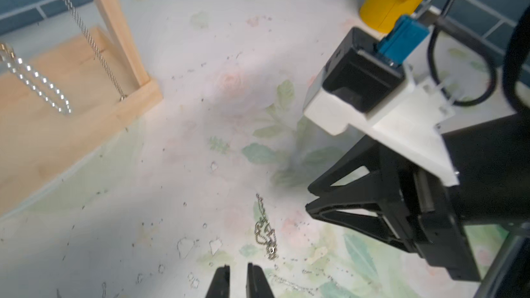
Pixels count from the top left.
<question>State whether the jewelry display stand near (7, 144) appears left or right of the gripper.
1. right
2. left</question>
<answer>2.</answer>
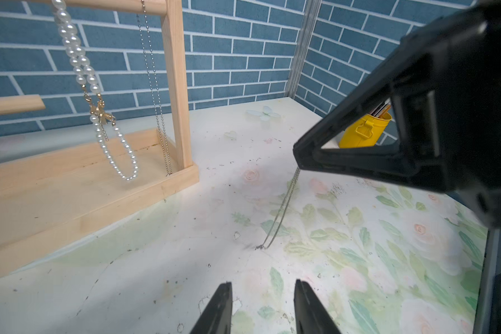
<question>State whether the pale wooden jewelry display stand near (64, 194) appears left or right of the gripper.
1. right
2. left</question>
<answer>2.</answer>
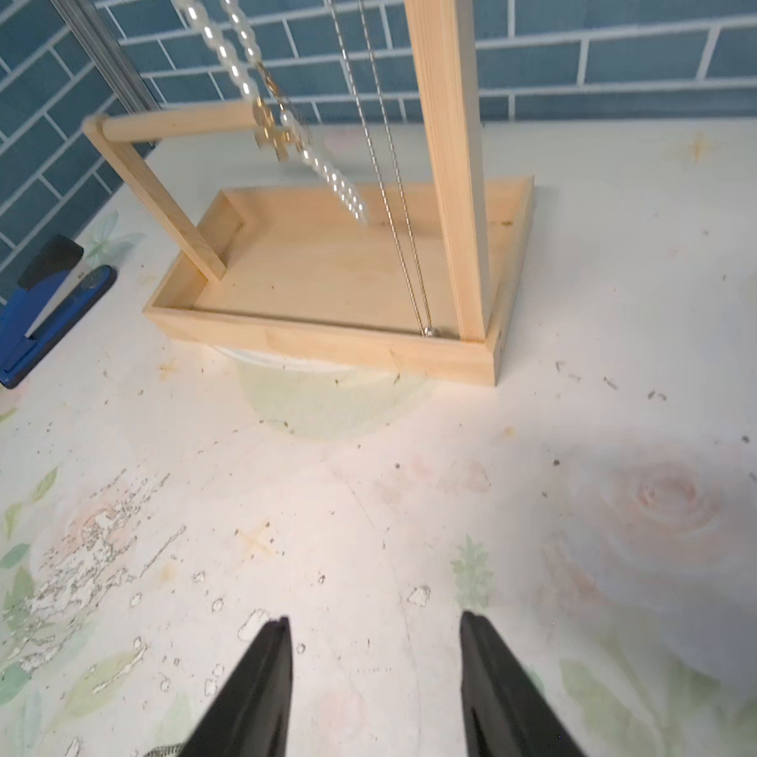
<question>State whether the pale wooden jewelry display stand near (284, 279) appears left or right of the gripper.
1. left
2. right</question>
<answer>1.</answer>
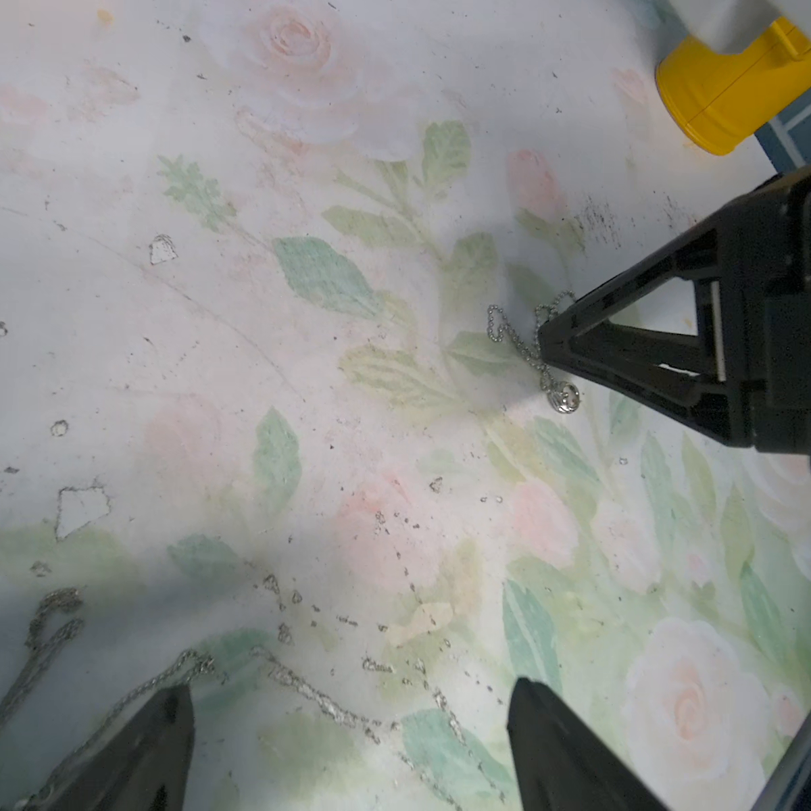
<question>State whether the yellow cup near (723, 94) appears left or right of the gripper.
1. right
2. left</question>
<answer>1.</answer>
